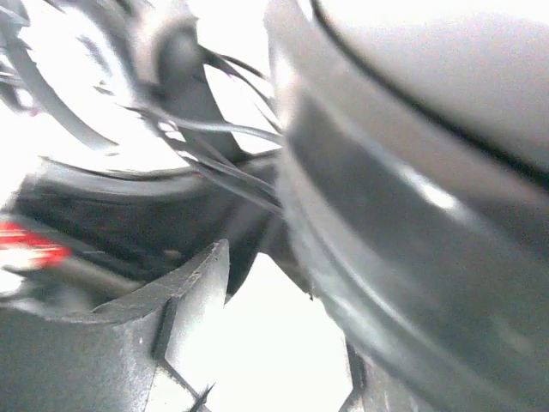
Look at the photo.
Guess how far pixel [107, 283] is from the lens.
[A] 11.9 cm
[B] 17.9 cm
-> A
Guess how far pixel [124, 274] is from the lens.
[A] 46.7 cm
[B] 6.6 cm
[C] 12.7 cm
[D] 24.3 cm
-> C
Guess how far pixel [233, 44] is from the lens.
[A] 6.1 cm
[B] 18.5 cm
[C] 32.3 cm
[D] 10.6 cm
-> B
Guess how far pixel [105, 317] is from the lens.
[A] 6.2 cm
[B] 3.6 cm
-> A
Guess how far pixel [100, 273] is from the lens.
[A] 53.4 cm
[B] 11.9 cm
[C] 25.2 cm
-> B
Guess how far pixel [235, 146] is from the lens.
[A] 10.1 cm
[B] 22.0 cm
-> B
